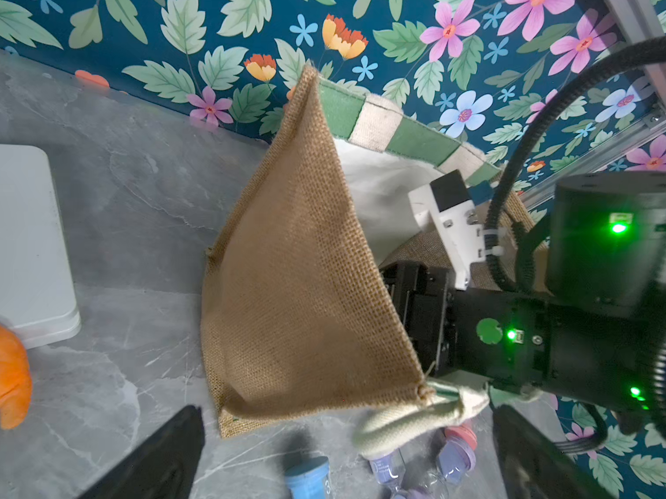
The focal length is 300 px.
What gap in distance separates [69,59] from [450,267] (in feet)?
1.51

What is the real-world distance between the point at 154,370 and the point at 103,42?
339mm

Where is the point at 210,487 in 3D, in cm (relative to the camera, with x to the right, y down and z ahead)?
(-10.5, 19.4, 26.2)

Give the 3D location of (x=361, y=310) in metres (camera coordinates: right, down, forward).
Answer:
(0.013, 0.026, 0.134)

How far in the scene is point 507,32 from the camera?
38.9 cm

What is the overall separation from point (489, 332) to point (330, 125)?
16.0cm

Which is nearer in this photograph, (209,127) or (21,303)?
(21,303)

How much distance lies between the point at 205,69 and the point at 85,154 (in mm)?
164

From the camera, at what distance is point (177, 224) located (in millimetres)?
345

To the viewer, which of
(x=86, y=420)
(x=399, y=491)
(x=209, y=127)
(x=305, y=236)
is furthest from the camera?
(x=209, y=127)

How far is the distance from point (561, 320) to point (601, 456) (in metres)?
0.71

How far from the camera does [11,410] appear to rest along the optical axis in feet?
0.65

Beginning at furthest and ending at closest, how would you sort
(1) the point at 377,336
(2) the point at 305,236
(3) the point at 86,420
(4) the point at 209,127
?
(4) the point at 209,127 → (3) the point at 86,420 → (2) the point at 305,236 → (1) the point at 377,336

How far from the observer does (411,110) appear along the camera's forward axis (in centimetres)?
47.5

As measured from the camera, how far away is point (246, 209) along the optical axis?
0.854ft

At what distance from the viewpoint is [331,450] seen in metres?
0.33

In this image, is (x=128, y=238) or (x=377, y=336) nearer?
(x=377, y=336)

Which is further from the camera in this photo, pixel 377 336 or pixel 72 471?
pixel 72 471

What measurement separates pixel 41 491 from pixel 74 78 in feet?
1.25

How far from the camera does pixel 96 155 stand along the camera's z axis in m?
0.33

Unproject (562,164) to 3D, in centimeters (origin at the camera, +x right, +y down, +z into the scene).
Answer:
(51.9, -17.9, 63.2)

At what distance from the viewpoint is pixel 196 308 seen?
12.47 inches

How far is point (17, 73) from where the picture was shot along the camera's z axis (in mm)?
327
